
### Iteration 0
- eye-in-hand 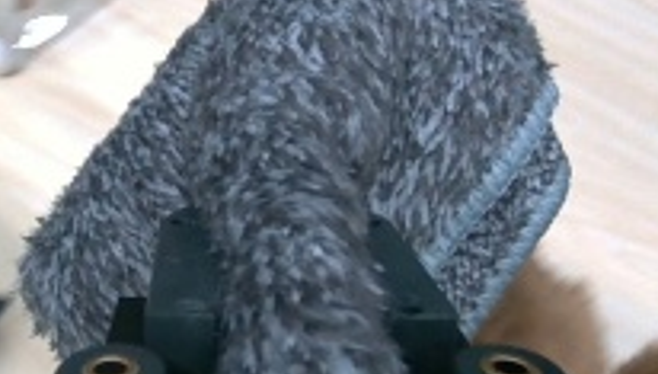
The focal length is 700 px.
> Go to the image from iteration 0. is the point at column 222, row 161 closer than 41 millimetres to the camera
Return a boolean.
false
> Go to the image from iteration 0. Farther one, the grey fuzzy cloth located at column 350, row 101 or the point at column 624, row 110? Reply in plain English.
That would be the point at column 624, row 110.

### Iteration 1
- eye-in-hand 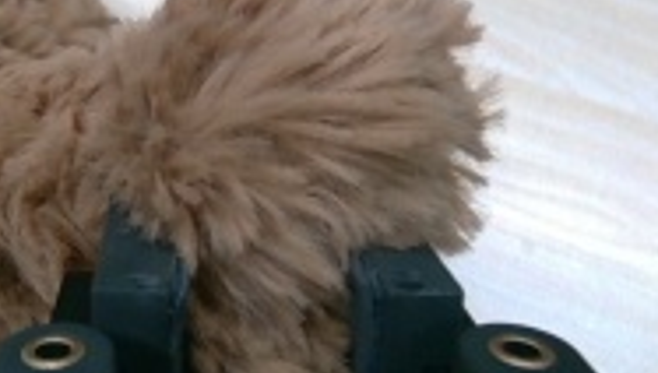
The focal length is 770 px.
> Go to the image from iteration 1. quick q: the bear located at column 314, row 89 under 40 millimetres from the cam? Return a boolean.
false
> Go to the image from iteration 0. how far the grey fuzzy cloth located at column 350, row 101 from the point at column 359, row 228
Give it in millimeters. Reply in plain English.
Somewhere around 27 millimetres.
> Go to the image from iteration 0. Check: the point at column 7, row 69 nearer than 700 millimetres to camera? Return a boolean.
true
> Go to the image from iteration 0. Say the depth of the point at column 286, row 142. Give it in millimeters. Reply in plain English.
95 millimetres, roughly.
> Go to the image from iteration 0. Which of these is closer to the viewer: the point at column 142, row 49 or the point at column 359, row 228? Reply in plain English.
The point at column 359, row 228 is closer.
